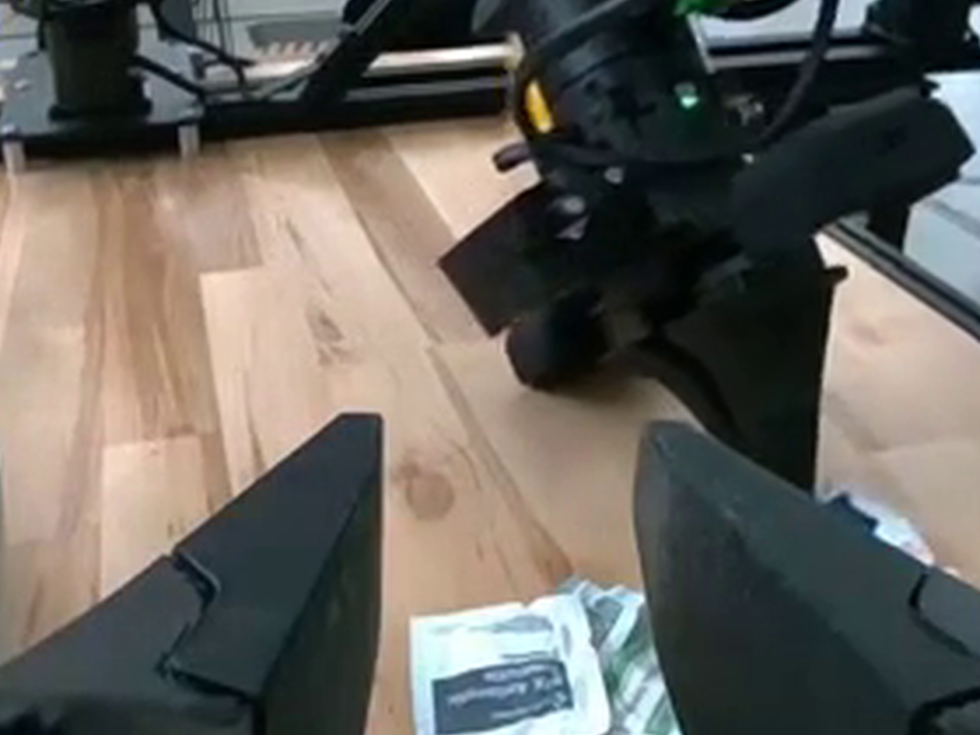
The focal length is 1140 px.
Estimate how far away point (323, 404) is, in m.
0.425
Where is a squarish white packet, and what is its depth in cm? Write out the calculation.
Location: (505, 677)
Edges: (413, 695), (596, 666)
Size in the image = √((596 − 413)² + (695 − 666)²) = 185 px
Actual size ≈ 4.8 cm
Depth = focal length × actual size / size in the image = 1140 × 4.8 / 185 = 29.6 cm
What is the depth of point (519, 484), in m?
0.374
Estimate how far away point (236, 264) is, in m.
0.543
